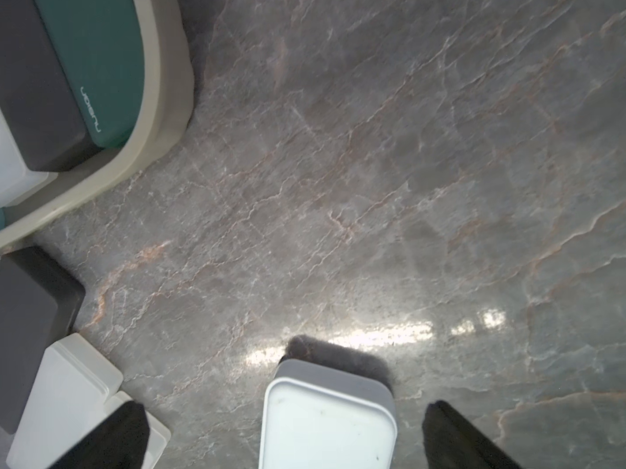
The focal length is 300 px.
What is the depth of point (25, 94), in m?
0.199
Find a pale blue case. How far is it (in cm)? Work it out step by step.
Pixel: (324, 452)
Endpoints: (261, 429), (396, 440)
Apparent size = sqrt((396 - 261)^2 + (440 - 429)^2) = 135 px
True size ≈ 8.9 cm
Distance from the camera = focal length * true size / apparent size = 300 * 8.9 / 135 = 19.8 cm
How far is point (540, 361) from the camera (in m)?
0.180
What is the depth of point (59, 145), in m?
0.202
